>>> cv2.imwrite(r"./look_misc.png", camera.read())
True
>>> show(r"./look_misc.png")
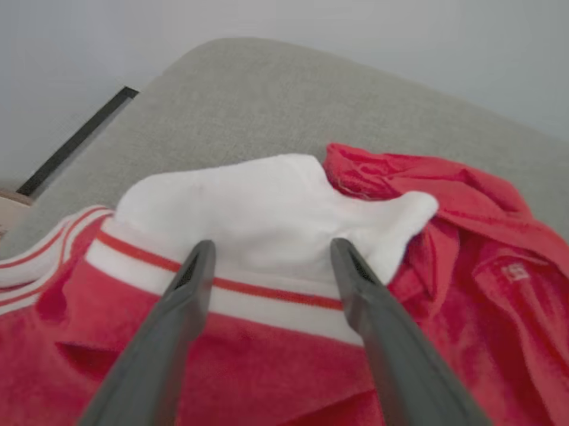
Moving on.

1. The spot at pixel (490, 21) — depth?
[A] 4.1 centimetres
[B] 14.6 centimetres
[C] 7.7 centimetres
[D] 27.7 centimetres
[D] 27.7 centimetres
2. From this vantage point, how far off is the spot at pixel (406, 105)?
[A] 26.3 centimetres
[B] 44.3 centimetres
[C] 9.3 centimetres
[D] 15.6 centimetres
[A] 26.3 centimetres
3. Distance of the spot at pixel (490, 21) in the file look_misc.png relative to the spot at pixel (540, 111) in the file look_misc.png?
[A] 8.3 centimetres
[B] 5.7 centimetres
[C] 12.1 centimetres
[C] 12.1 centimetres
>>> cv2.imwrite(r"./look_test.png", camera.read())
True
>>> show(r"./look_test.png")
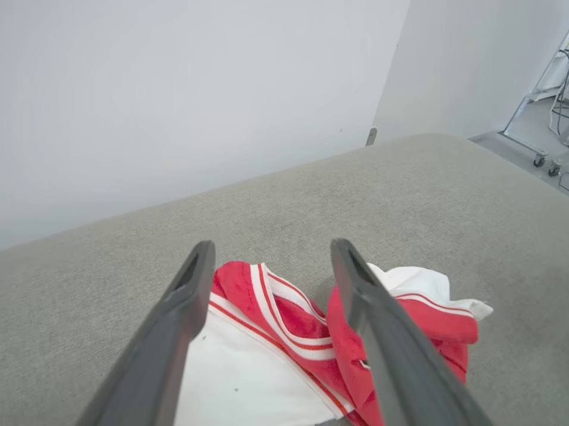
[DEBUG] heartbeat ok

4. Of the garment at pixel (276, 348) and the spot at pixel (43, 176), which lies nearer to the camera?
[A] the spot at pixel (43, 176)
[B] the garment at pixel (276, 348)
[B] the garment at pixel (276, 348)
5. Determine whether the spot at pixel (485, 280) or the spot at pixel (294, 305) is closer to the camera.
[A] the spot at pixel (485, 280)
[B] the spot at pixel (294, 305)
[B] the spot at pixel (294, 305)
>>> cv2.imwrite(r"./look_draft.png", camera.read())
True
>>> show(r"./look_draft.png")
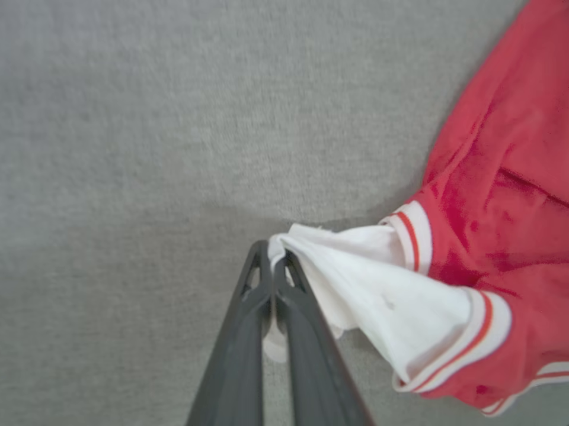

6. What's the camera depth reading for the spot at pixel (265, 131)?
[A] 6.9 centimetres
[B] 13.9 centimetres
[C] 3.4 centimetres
[B] 13.9 centimetres
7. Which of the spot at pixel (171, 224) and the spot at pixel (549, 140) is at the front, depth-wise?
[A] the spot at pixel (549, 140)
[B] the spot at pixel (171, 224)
[B] the spot at pixel (171, 224)
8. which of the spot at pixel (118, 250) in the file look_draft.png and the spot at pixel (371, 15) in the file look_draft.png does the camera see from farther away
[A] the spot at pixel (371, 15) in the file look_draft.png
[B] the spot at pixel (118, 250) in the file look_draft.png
[A] the spot at pixel (371, 15) in the file look_draft.png
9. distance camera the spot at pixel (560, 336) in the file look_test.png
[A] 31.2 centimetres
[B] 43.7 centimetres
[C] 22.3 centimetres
[A] 31.2 centimetres
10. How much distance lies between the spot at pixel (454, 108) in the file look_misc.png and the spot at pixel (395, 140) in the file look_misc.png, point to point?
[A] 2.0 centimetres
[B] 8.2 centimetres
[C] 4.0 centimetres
[B] 8.2 centimetres
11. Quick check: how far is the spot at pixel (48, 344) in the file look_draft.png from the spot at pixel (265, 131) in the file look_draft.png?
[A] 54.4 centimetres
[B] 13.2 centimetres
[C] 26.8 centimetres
[B] 13.2 centimetres
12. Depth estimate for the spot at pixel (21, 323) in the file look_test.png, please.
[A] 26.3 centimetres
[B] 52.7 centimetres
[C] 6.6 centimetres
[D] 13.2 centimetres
[A] 26.3 centimetres
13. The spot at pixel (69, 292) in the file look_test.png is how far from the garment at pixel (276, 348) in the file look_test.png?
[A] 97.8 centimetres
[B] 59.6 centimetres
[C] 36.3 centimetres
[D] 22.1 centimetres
[D] 22.1 centimetres
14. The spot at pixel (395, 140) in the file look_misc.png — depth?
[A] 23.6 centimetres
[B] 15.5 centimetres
[A] 23.6 centimetres
